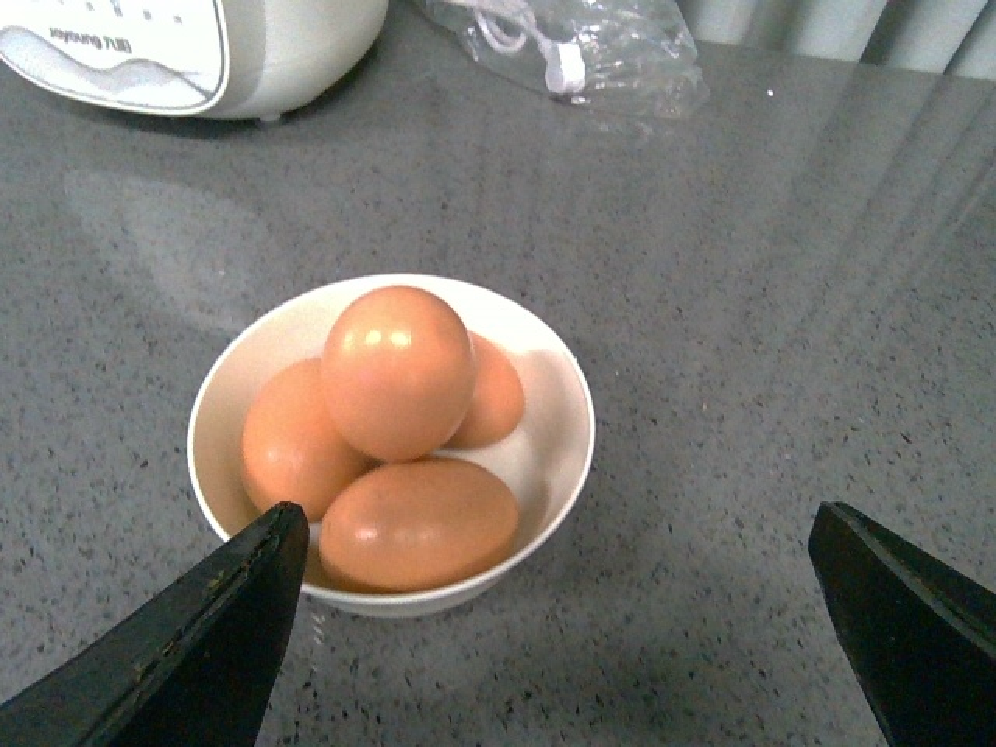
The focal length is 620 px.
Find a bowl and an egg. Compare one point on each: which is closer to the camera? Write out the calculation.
Bowl: at (545, 458), depth ~ 20.6 cm
Egg: at (420, 525), depth ~ 16.3 cm
Comparison: 16.3 < 20.6
Closer to the camera: egg
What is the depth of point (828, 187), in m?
0.375
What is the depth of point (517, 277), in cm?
29.8
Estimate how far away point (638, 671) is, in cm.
18.4
